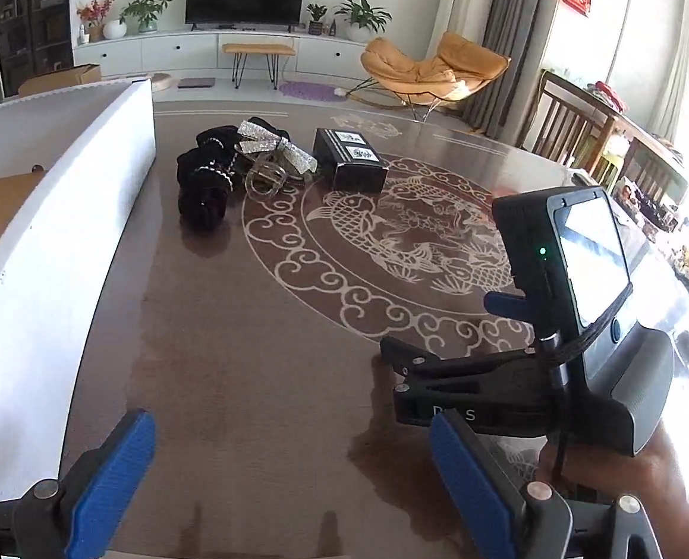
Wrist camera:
- Checking: how far is the spot at pixel (x=454, y=202) from my camera right now?
- It's 42.7 centimetres away.
- What distance is the white sorting box from the camera at? If it isn't there, say skip.
- 11.3 centimetres or so.
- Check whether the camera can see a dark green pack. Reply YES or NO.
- NO
- How far apart, point to point, are the spot at pixel (x=47, y=292) and the spot at pixel (x=493, y=322)?
- The distance is about 31.4 centimetres.
